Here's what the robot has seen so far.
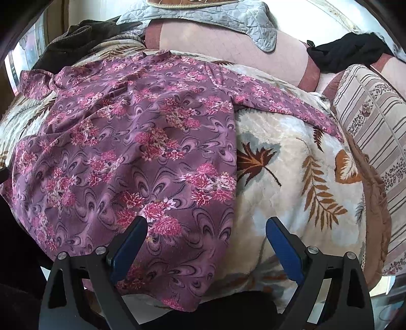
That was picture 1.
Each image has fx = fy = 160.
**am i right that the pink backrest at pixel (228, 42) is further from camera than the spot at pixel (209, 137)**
Yes.

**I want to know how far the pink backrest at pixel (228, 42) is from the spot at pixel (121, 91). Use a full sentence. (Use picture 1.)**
In the real scene, the pink backrest at pixel (228, 42) and the spot at pixel (121, 91) are separated by 458 millimeters, point to point.

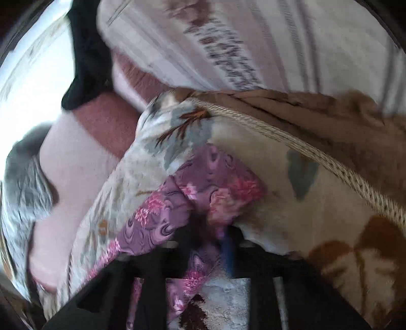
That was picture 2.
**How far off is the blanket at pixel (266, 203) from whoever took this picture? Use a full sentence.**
The scene depth at the blanket at pixel (266, 203) is 106 millimeters.

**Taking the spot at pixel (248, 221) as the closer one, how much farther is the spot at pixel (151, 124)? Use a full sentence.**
From the viewpoint, the spot at pixel (151, 124) is farther than the spot at pixel (248, 221) by approximately 155 millimeters.

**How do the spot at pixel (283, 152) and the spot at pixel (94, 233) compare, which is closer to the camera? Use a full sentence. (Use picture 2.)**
The spot at pixel (283, 152) and the spot at pixel (94, 233) differ in depth, and the closer of them is the spot at pixel (283, 152).

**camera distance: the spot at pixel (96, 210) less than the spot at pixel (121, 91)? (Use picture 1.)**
Yes.

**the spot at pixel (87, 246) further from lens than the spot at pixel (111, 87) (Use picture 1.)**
No.

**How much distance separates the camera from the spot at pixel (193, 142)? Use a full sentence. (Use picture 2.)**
The z-distance from the camera to the spot at pixel (193, 142) is 172 millimeters.

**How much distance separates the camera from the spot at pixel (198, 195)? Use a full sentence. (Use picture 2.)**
The camera sees the spot at pixel (198, 195) at a depth of 114 millimeters.

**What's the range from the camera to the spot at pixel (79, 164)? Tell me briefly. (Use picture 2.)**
The spot at pixel (79, 164) sits 242 millimeters from the camera.

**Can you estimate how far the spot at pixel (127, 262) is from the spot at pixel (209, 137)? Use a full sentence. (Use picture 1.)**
The actual distance between the spot at pixel (209, 137) and the spot at pixel (127, 262) is close to 195 millimeters.

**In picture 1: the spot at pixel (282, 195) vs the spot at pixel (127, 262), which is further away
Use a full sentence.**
Of the spot at pixel (282, 195) and the spot at pixel (127, 262), the more distant from the viewpoint is the spot at pixel (282, 195).

